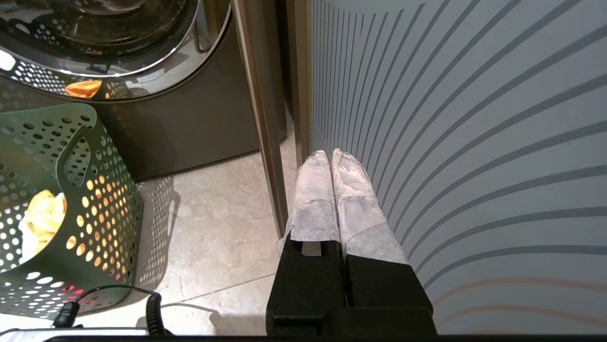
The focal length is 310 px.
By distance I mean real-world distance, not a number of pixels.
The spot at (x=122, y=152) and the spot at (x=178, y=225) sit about twenty-four centimetres from each other.
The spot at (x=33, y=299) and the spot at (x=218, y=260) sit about thirty-four centimetres from each other.
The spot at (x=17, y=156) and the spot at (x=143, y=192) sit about twenty-eight centimetres from each other.
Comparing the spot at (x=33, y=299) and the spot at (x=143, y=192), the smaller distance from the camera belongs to the spot at (x=33, y=299).
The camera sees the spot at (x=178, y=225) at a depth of eighty-one centimetres.
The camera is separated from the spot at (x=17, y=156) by seventy centimetres.
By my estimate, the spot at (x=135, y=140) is seventy-seven centimetres from the camera.
